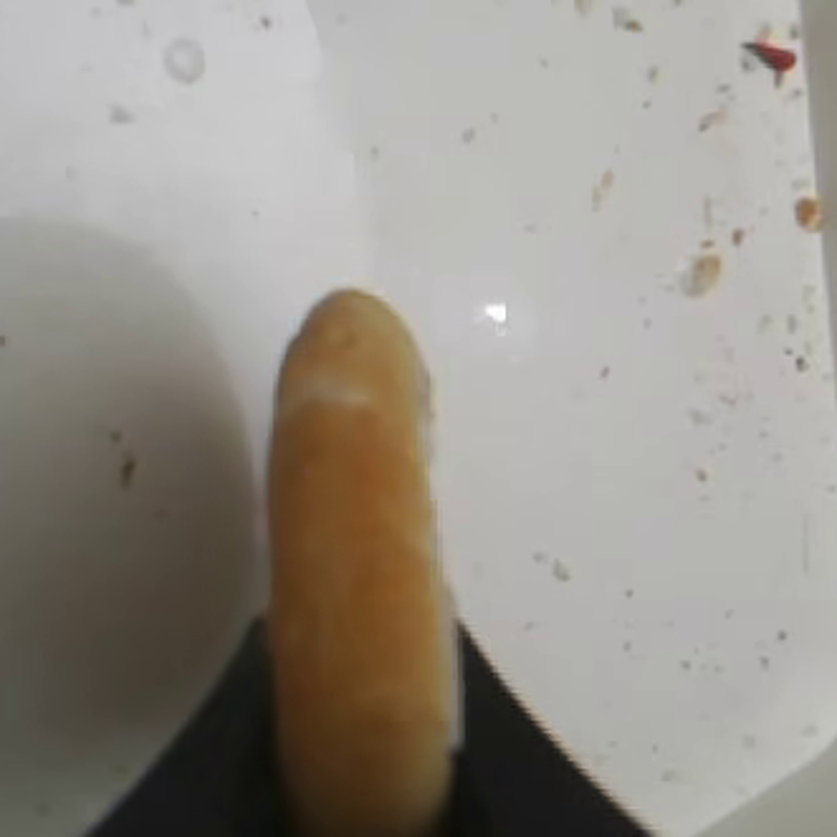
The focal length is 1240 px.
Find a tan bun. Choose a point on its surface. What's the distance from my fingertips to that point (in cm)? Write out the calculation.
Where the fingertips would meet: at (361, 704), depth ≈ 12.1 cm
Tan bun: at (362, 628), depth ≈ 8.6 cm
Ahead = object depth - fingertip depth = 8.6 - 12.1 = -3.5 cm
Right of the fingertips ≈ 0.0 cm
Down from the fingertips ≈ -1.3 cm
Straight-line distance = √(ahead² + right² + down²) = √((-3.5)² + 0.0² + (-1.3)²) = 3.7 cm
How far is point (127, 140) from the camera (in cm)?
16.9
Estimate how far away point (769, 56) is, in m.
0.221
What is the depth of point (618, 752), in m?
0.237
